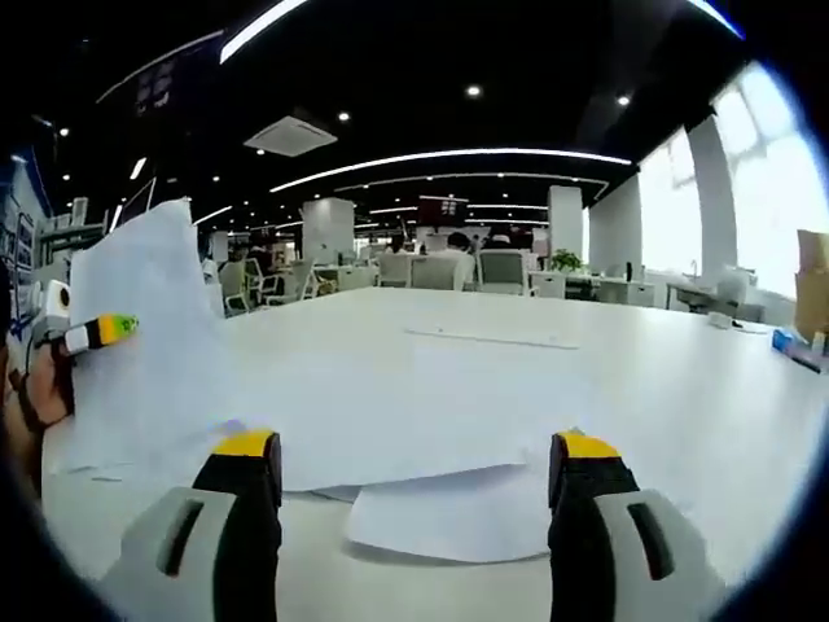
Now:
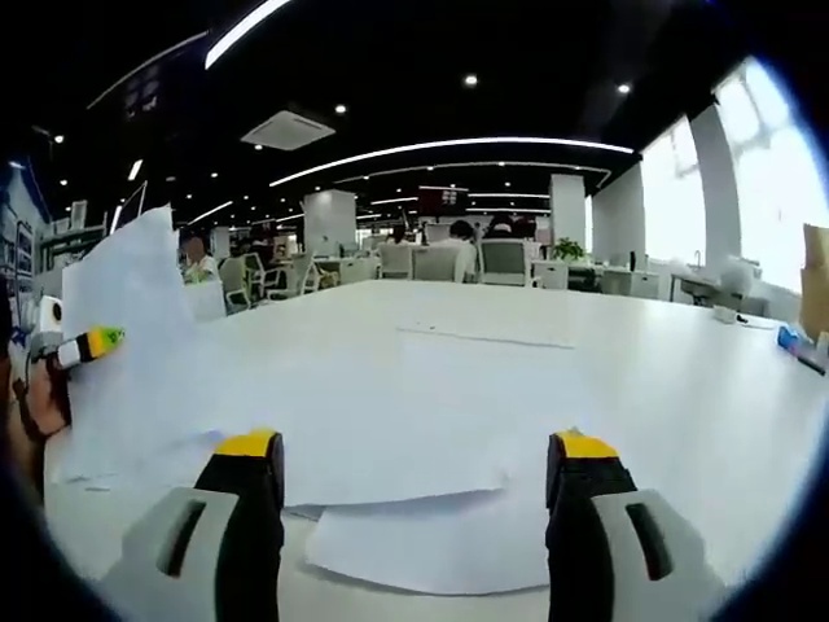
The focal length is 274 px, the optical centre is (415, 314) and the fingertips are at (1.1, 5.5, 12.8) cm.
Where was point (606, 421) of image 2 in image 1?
[608, 421]
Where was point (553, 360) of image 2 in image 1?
[555, 363]
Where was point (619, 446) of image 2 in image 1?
[619, 445]
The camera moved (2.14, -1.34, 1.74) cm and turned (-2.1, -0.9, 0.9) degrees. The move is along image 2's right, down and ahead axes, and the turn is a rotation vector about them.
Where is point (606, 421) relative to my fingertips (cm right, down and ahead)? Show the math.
In image 1: (608, 421)
Lens distortion: too large to triangulate
Depth by eye ≈ 19.1 cm
Right of the camera ≈ 17.6 cm
Down from the camera ≈ 9.8 cm
From the fingertips = (right, down, depth) − fingertips = (17.6, 9.8, 19.1) − (1.1, 5.5, 12.8) = (16.5, 4.3, 6.3) cm
If I closed now, would that point be between the fingertips? no
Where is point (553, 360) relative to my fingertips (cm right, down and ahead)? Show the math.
In image 1: (555, 363)
Lens distortion: too large to triangulate
Depth by eye ≈ 32.6 cm
Right of the camera ≈ 18.4 cm
Down from the camera ≈ 6.1 cm
From the fingertips = (right, down, depth) − fingertips = (18.4, 6.1, 32.6) − (1.1, 5.5, 12.8) = (17.3, 0.6, 19.8) cm
If I closed now, would that point be between the fingertips? no
